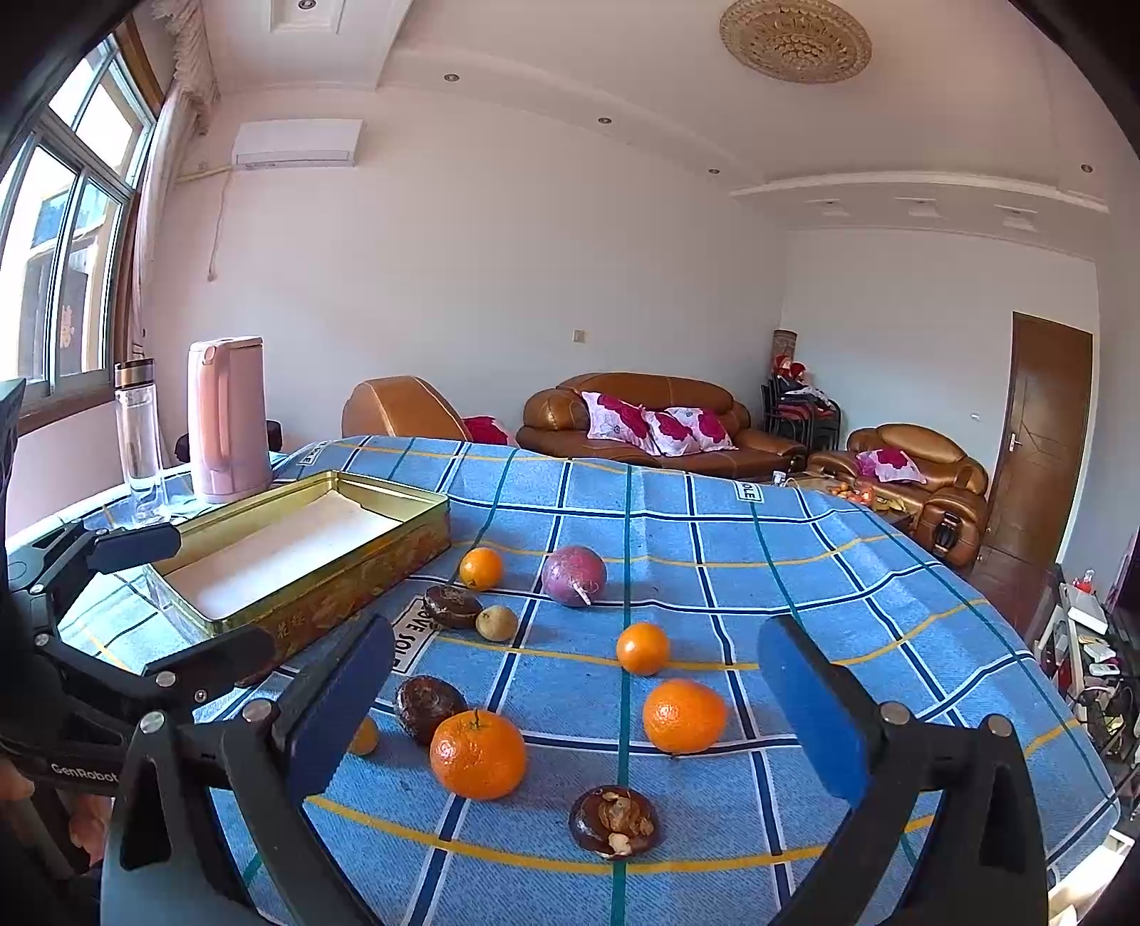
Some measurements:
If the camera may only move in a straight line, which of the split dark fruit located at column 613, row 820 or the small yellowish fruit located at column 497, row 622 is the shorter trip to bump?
The split dark fruit
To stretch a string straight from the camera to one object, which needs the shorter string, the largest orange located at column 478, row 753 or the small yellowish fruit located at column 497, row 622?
The largest orange
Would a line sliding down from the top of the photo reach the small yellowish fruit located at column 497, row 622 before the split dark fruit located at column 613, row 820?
Yes
